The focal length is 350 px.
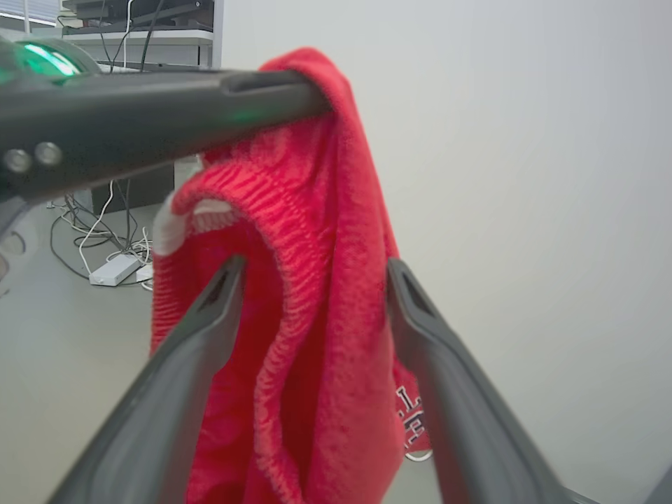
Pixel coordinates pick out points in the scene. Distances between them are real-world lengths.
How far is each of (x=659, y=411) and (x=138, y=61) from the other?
1.39m

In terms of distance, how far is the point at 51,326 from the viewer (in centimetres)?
85.8

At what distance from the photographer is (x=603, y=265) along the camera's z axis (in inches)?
19.07

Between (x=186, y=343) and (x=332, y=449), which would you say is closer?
(x=186, y=343)

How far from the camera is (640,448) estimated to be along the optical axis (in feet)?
1.71

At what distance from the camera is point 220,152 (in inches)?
3.14

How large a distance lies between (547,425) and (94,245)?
153.5 centimetres

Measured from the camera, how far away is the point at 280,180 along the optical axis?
0.08 meters

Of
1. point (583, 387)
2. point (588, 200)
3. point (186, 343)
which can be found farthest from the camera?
point (583, 387)

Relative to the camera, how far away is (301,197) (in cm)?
8.7

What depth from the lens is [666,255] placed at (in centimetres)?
45.0

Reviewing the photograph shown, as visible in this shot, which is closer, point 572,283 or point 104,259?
point 572,283

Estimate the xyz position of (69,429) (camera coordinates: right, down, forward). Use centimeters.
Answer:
(-50.9, 34.0, 61.0)

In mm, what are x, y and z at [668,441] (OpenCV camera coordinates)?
(493, 280, 502)

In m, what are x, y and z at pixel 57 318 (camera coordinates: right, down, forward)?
(-0.775, 0.186, 0.891)

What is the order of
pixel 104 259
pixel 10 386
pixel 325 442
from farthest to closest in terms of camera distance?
pixel 104 259, pixel 10 386, pixel 325 442

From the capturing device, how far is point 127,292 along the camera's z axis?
3.488 ft

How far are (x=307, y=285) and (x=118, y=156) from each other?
0.05 meters

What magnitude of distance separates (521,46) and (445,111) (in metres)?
0.12

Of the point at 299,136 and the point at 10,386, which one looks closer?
the point at 299,136

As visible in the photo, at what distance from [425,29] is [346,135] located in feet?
1.76

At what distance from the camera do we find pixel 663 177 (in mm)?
430

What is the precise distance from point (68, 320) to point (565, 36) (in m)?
1.22
